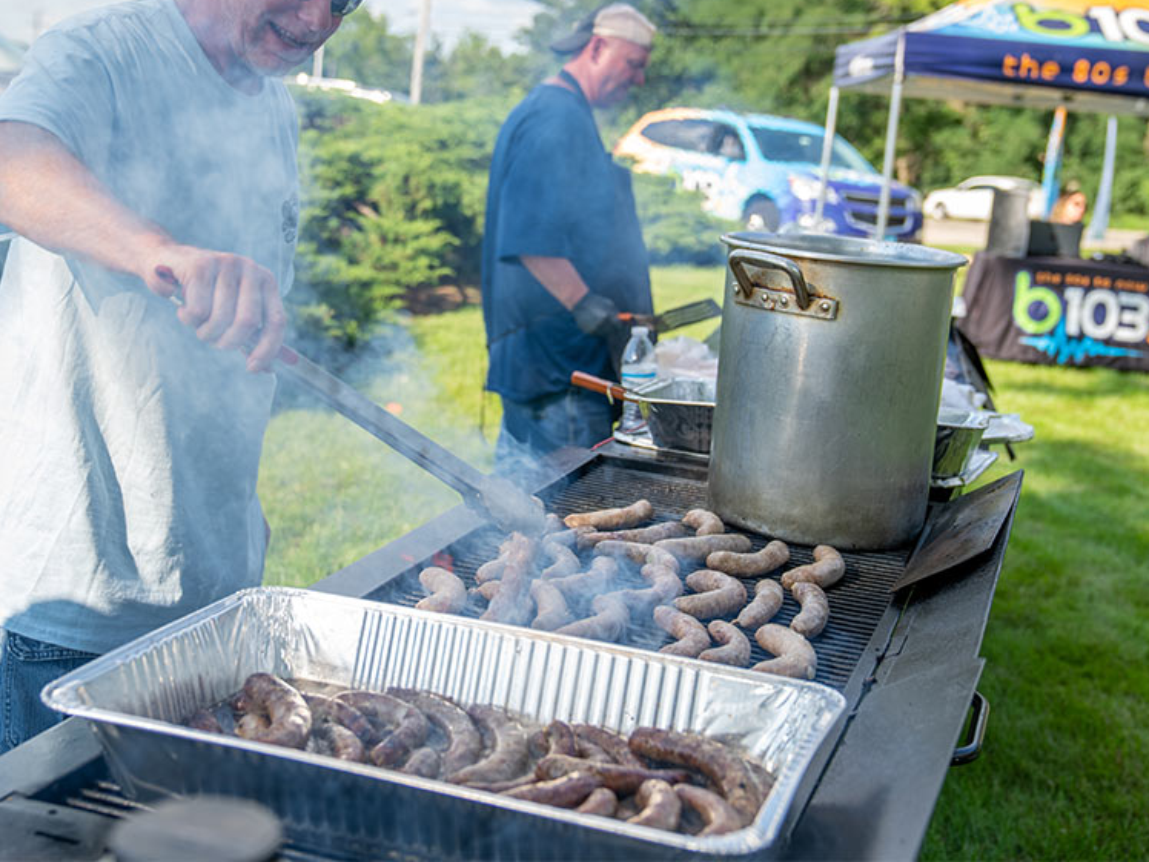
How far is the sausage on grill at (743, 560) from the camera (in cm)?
213.3
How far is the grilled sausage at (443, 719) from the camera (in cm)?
141.5
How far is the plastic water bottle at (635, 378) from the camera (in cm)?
355.3
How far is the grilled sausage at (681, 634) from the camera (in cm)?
181.1
